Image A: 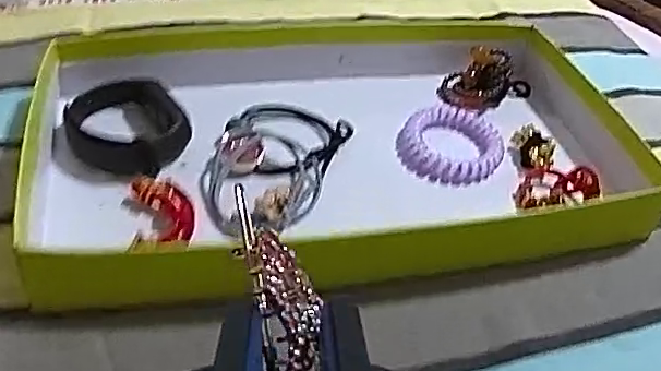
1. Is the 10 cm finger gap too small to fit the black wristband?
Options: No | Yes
No
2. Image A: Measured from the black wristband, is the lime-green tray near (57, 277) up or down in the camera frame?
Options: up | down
down
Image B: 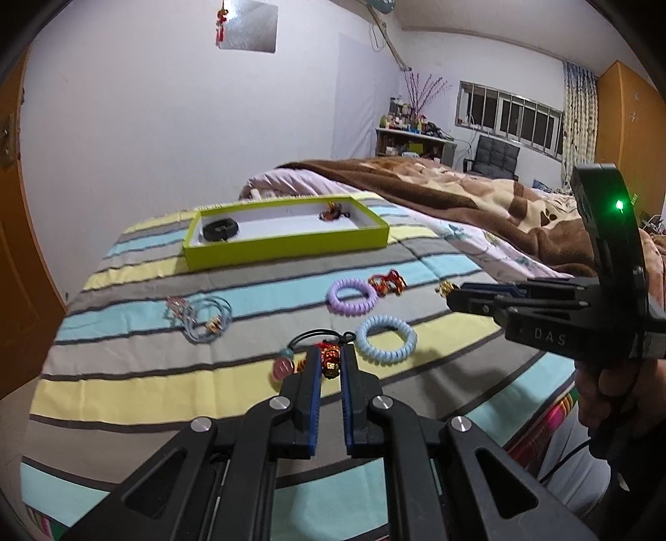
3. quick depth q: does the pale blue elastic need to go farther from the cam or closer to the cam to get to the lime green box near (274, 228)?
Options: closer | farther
farther
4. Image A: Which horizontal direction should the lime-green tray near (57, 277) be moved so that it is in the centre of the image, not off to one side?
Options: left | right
right
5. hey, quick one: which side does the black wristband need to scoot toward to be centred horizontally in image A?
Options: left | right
right
